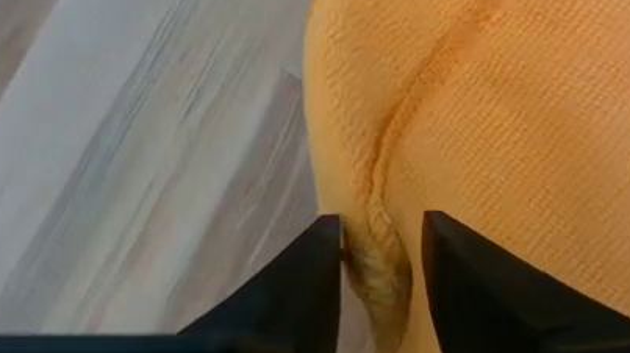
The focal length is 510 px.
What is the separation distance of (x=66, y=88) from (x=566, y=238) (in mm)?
163

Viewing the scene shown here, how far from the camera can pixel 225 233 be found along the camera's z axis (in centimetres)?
15.3

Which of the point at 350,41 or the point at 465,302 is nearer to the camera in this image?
the point at 465,302

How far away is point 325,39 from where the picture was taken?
5.23 inches

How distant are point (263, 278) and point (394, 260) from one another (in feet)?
0.194

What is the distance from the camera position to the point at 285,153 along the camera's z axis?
0.489 ft

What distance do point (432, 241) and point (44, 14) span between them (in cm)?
16.1

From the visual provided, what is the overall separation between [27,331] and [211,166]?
8.6cm

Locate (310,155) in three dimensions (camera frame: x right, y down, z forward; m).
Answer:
(-0.001, -0.006, 0.147)

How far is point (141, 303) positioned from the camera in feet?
0.526

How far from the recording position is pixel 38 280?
173 millimetres

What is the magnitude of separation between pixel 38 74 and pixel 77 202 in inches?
1.94

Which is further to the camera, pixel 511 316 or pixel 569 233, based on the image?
pixel 569 233

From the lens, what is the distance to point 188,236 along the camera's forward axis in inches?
6.18

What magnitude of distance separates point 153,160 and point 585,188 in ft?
0.409

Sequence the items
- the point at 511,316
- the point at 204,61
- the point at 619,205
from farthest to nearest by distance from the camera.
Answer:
the point at 204,61, the point at 619,205, the point at 511,316

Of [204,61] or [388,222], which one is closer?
[388,222]

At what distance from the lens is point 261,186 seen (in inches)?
5.93

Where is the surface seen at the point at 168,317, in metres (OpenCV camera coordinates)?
(-0.044, 0.043, 0.158)

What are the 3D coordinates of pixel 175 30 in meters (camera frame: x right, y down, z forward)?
(-0.045, -0.047, 0.163)

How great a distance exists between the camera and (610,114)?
0.122m

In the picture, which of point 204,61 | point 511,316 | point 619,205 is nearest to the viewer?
point 511,316

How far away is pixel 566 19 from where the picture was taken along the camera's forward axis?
0.411 feet
